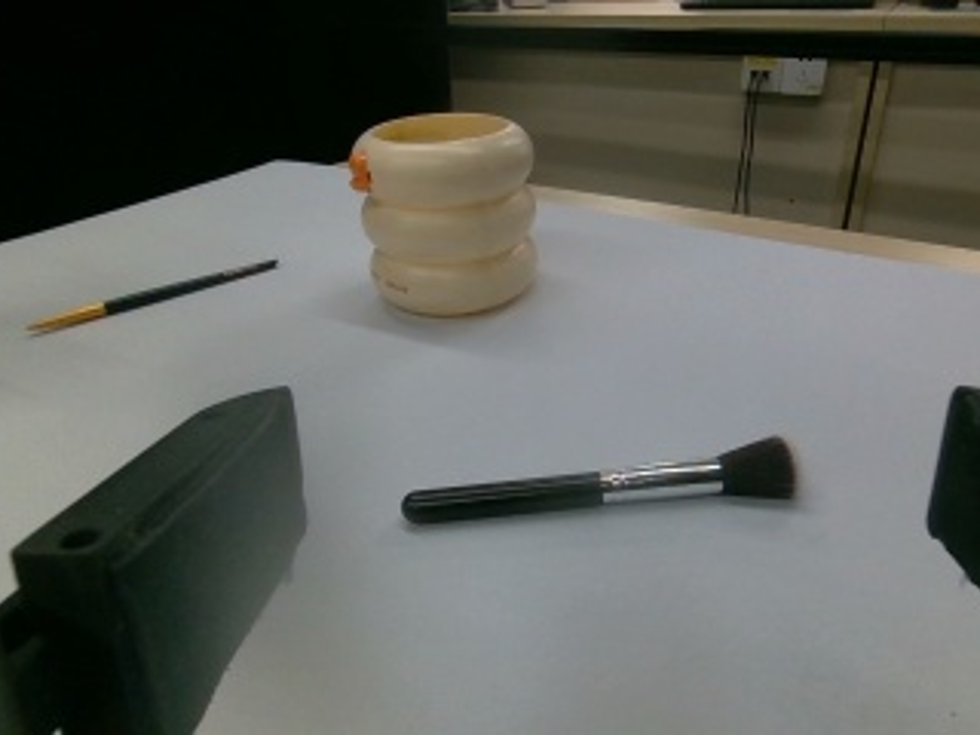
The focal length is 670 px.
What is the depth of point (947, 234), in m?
1.420
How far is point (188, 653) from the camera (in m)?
0.065
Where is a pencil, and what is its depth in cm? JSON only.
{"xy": [139, 298], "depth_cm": 41.5}
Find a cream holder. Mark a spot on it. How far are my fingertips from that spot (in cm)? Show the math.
Where the fingertips would meet: at (608, 416), depth ≈ 11.2 cm
Cream holder: at (436, 163), depth ≈ 33.8 cm
Forward = object depth − fingertip depth = 33.8 − 11.2 = 22.6 cm
Right of the fingertips ≈ -6.9 cm
Down from the fingertips ≈ -11.2 cm
Distance = √(forward² + right² + down²) = √(22.6² + (-6.9)² + (-11.2)²) = 26.1 cm
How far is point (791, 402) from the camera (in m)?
0.304
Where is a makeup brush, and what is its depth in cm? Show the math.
Location: (754, 470)
Edges: (407, 494), (792, 467)
Apparent size = √((792 − 407)² + (494 − 467)²) = 386 px
Physical size ≈ 14.4 cm
Distance from the camera = focal length × physical size / apparent size = 670 × 14.4 / 386 = 25.0 cm
